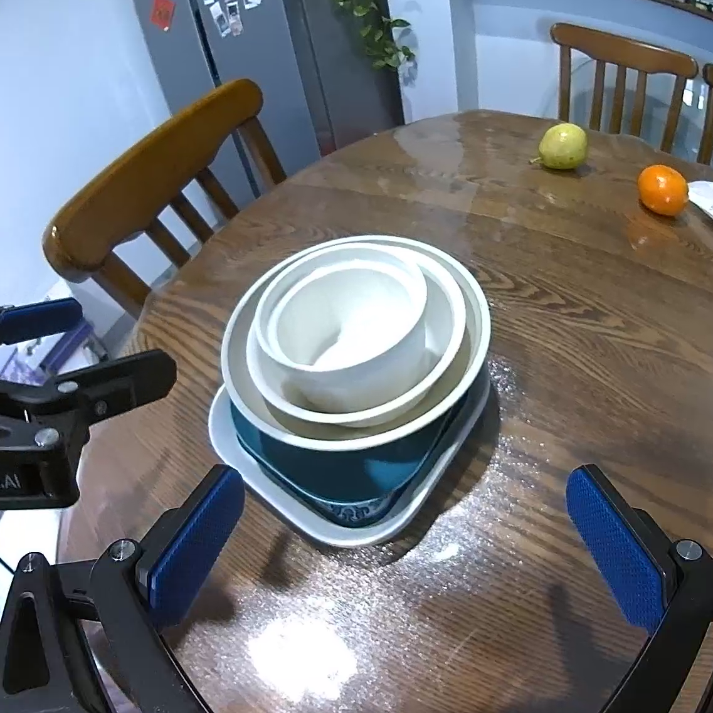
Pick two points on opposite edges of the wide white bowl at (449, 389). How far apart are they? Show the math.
True span ≈ 13.8 cm
Edges: (230, 398), (479, 287)
Apparent span = √((479 - 230)² + (398 - 287)²) = 273 px
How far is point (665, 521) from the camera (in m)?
0.174
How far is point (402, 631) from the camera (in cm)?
16.1
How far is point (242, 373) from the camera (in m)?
0.186
